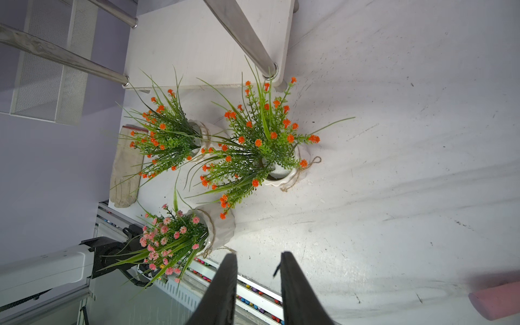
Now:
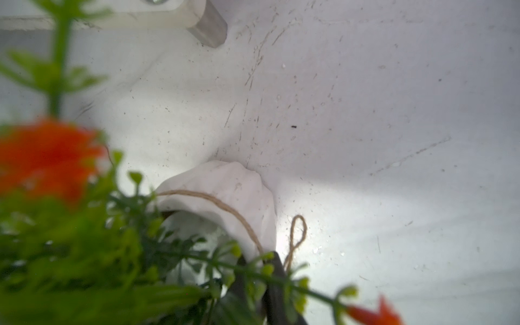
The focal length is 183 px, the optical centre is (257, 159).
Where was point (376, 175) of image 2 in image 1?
[349, 141]
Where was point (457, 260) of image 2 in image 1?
[387, 178]
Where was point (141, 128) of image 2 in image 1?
hidden
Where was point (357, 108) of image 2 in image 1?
[340, 113]
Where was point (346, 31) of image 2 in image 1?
[334, 85]
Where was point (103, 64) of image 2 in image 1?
[232, 100]
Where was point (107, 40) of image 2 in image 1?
[236, 91]
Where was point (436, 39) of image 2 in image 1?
[369, 87]
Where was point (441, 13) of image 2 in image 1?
[370, 78]
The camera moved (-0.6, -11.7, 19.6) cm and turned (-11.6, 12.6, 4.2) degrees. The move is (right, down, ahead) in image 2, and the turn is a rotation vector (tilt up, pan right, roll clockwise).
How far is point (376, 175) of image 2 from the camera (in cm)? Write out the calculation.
Match in image 1: (349, 141)
Lens distortion: small
Without the rotation = (349, 141) rotated by (11.6, -12.6, -4.2) degrees = (303, 100)
Parallax in y = 100 - 175 = -75 px
Pixels from centre = 100 - 159 = -59 px
Depth = (focal length × move down - pixels from centre × move ahead) / parallax = (183 × (-11.7) - (-59) × 19.6) / (-75) = (-2141.1 - (-1156.4)) / (-75) = -984.7 / (-75) = 13.1 cm
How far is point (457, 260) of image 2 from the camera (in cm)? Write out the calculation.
Match in image 1: (387, 178)
Lens distortion: small, but non-square pixels can throw off triangulation
Estimated depth ≈ 13.3 cm
